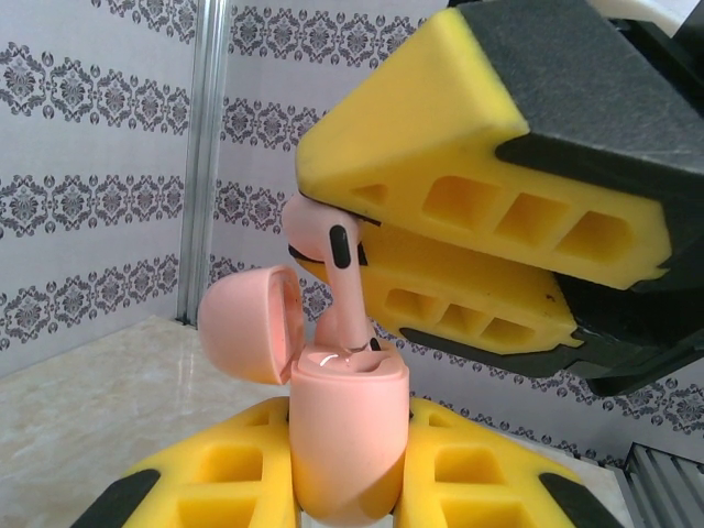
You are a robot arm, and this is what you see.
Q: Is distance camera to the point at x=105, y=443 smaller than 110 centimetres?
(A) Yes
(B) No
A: (A) Yes
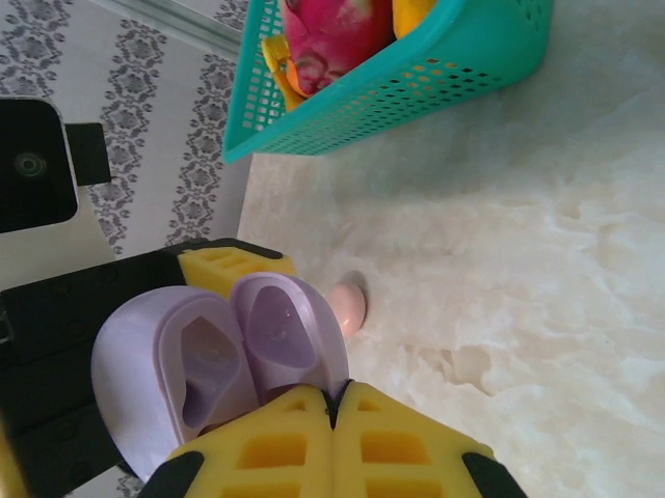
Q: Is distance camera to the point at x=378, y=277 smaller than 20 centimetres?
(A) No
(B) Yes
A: (A) No
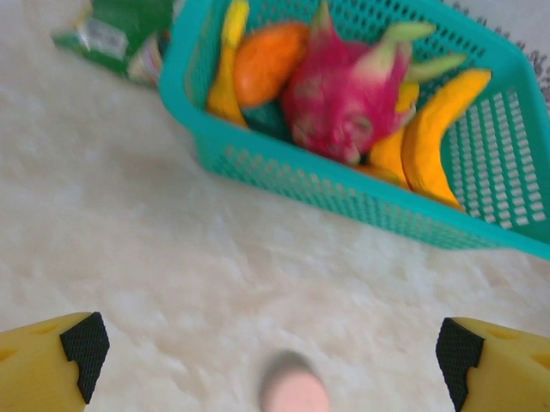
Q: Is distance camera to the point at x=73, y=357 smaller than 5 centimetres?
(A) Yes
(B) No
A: (B) No
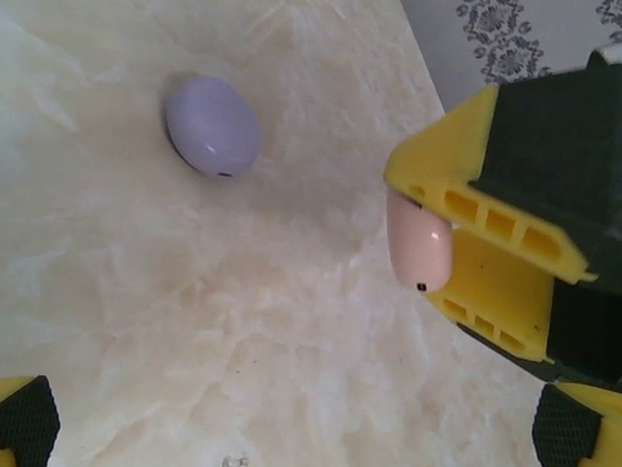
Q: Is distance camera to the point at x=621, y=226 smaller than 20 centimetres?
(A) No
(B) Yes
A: (B) Yes
